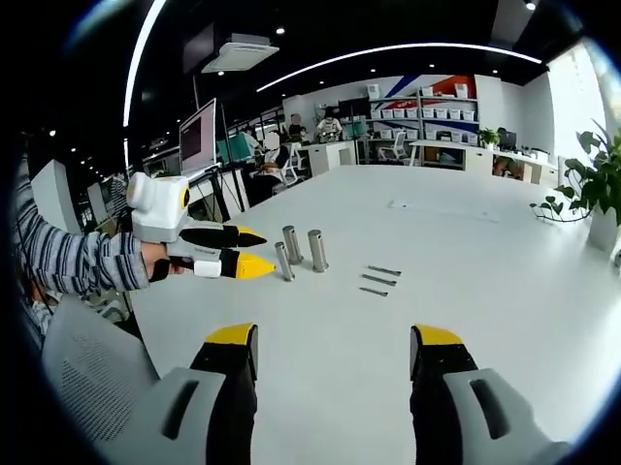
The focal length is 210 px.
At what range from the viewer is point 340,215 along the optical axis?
0.499 metres

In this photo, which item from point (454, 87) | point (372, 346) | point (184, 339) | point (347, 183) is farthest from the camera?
point (454, 87)

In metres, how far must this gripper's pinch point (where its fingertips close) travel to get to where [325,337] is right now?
0.095

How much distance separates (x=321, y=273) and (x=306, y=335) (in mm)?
114

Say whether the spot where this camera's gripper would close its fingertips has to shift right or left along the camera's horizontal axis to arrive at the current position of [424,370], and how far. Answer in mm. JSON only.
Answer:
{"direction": "right", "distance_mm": 36}

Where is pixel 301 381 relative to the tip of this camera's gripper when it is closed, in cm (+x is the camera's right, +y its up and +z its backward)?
(-2.5, -7.8, -3.7)

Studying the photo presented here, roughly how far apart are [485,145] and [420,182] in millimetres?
2819

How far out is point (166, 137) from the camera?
13.268ft

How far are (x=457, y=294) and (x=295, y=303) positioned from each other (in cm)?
21.7

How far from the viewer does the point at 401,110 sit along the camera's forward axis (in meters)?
4.176

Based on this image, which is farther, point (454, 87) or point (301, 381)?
point (454, 87)

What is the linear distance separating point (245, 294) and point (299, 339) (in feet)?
0.402

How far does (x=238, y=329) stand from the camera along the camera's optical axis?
92 mm

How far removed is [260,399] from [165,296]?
28.5cm

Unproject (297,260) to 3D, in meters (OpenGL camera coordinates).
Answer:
(-0.043, -0.039, -0.341)

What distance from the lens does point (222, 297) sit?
0.284 meters

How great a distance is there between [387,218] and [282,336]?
340mm

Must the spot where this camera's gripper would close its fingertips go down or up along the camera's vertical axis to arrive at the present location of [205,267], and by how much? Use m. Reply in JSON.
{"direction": "up", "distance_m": 0.027}

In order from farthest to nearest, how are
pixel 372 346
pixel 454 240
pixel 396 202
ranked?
pixel 396 202
pixel 454 240
pixel 372 346

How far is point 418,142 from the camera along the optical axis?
2.722 metres

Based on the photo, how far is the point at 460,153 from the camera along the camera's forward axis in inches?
139.75

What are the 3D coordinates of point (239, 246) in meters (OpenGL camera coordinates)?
(-0.114, -0.013, -0.265)

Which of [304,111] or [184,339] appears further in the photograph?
[304,111]

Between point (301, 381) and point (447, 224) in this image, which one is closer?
point (301, 381)

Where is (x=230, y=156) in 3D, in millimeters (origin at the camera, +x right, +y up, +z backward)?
(-853, 741, -1656)

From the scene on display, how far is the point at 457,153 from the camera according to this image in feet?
11.930

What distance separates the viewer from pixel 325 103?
5.110m
